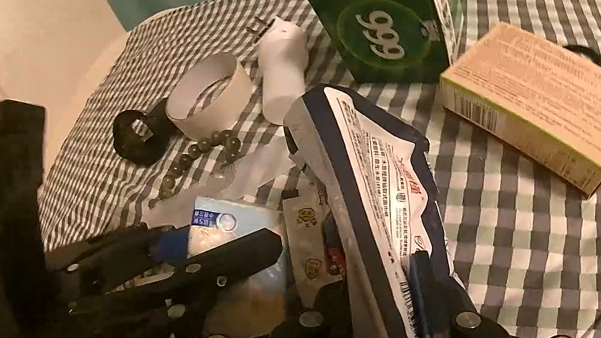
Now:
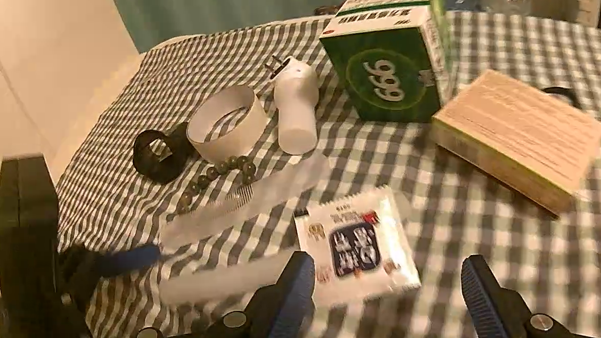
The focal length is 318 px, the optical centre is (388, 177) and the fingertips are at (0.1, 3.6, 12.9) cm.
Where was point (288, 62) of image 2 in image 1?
[273, 23]
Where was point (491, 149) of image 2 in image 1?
[509, 113]
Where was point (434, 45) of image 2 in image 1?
out of view
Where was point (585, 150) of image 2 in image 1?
out of view
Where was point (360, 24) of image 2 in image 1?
out of view
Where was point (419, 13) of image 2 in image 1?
out of view
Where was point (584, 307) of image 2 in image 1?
out of view
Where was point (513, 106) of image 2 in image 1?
[533, 64]
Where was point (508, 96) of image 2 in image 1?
[526, 52]
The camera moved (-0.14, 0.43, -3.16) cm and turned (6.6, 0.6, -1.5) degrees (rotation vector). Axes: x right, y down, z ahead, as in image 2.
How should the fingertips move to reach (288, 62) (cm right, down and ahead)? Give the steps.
Match in image 1: (273, 23)
Lens distortion: too large to triangulate
Depth ~ 27.0 cm
Right of the camera ~ -9.3 cm
Down from the camera ~ -10.7 cm
Offset = (right, down, depth) - fingertips = (-9.3, -10.7, 27.0) - (0.1, 3.6, 12.9) = (-9.4, -14.3, 14.1) cm
Between the fingers? no
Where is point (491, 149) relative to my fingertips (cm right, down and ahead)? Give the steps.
Match in image 1: (509, 113)
Lens distortion: too large to triangulate
Depth ~ 18.2 cm
Right of the camera ~ 6.1 cm
Down from the camera ~ -1.7 cm
Offset = (right, down, depth) - fingertips = (6.1, -1.7, 18.2) - (0.1, 3.6, 12.9) = (6.0, -5.3, 5.3) cm
Between the fingers? no
